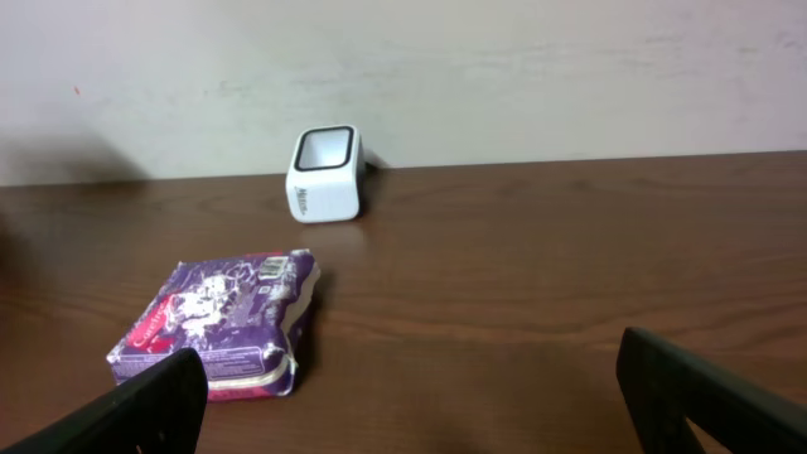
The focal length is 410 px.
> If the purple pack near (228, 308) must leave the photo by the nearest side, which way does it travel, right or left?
Left.
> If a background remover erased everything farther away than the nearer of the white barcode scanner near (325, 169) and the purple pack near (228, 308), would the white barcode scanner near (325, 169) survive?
No.
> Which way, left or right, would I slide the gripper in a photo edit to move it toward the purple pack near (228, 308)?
Left.
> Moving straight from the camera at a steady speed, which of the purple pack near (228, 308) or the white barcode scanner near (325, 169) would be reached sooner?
The purple pack.
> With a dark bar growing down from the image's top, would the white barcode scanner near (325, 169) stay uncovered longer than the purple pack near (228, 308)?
No.
